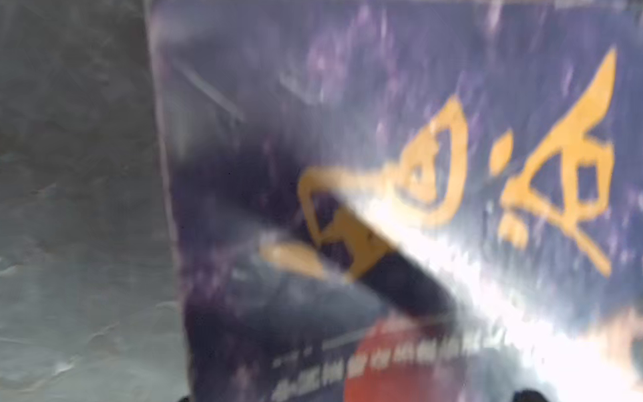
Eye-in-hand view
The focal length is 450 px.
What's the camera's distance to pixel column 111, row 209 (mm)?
Approximately 179 mm.
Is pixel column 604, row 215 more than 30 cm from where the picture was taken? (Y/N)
N
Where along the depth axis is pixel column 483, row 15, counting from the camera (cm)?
That's 10.3 cm.
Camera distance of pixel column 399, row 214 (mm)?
Maybe 108 mm.
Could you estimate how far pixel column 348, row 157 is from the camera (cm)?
Estimated at 10.4 cm.
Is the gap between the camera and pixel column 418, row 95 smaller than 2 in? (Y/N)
N
